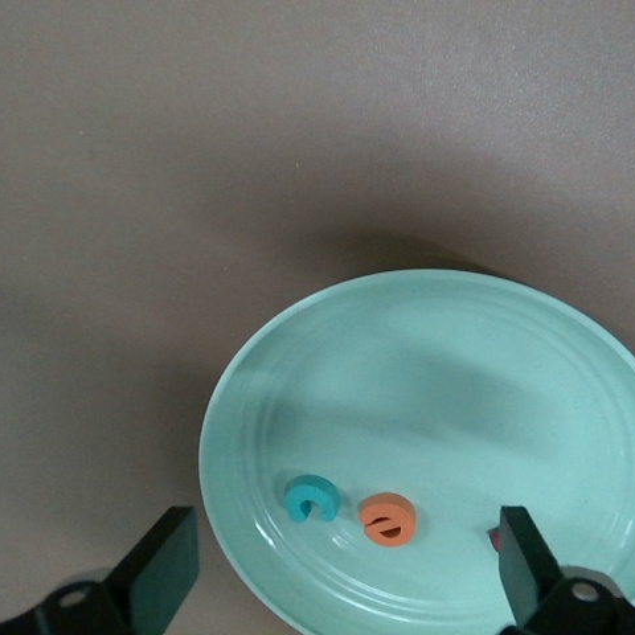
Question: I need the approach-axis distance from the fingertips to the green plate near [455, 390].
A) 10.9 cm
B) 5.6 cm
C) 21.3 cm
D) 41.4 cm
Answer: B

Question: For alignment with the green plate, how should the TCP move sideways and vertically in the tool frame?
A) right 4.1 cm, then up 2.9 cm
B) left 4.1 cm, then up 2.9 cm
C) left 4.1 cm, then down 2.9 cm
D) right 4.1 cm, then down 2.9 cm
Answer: A

